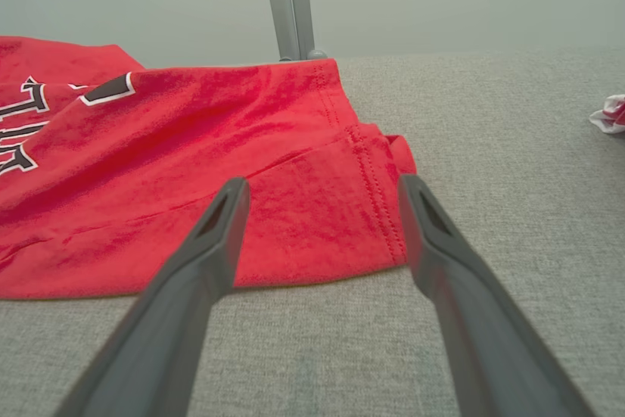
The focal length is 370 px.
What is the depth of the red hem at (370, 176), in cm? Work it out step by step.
Actual size ≈ 7.2 cm
Opposite edges: (354, 127), (400, 264)
Size in pixels = √((400 - 354)² + (264 - 127)²) = 145 px
Depth = focal length · actual size / size in pixels = 370 · 7.2 / 145 = 18.4 cm
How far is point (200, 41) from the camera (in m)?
0.73
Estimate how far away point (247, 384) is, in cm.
14.7
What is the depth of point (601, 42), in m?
0.66
